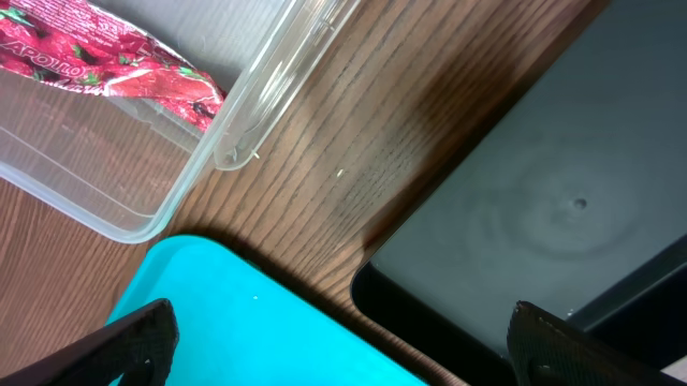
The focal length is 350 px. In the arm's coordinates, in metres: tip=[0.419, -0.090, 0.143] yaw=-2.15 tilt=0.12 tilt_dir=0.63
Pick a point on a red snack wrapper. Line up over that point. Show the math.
Red snack wrapper: pixel (72, 47)
Where the gripper would land: (365, 160)
Offset right in the image ~ -0.160 m
Offset up in the image ~ 0.070 m
Image right, in the arm's axes = (cos(yaw), sin(yaw)) = (cos(-2.15), sin(-2.15)) = (-0.547, -0.837)
Image up, in the arm's axes = (-sin(yaw), cos(yaw)) = (0.837, -0.547)
Move = offset right * image right + offset up * image up = -0.160 * (-0.547, -0.837) + 0.070 * (0.837, -0.547) = (0.146, 0.096) m
Goal = tip + move = (0.419, -0.090) + (0.146, 0.096) = (0.565, 0.006) m
Length of the move = sqrt(0.146**2 + 0.096**2) = 0.175 m
Lined up already (within 0.02 m)? 0.175 >= 0.02, so no
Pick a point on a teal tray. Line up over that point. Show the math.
Teal tray: pixel (259, 339)
Where the gripper would land: (365, 160)
Offset right in the image ~ -0.088 m
Offset up in the image ~ -0.166 m
Image right, in the arm's axes = (cos(yaw), sin(yaw)) = (cos(-2.15), sin(-2.15)) = (-0.547, -0.837)
Image up, in the arm's axes = (-sin(yaw), cos(yaw)) = (0.837, -0.547)
Move = offset right * image right + offset up * image up = -0.088 * (-0.547, -0.837) + (-0.166) * (0.837, -0.547) = (-0.091, 0.164) m
Goal = tip + move = (0.419, -0.090) + (-0.091, 0.164) = (0.328, 0.074) m
Length of the move = sqrt((-0.091)**2 + 0.164**2) = 0.188 m
Lined up already (within 0.02 m)? 0.188 >= 0.02, so no
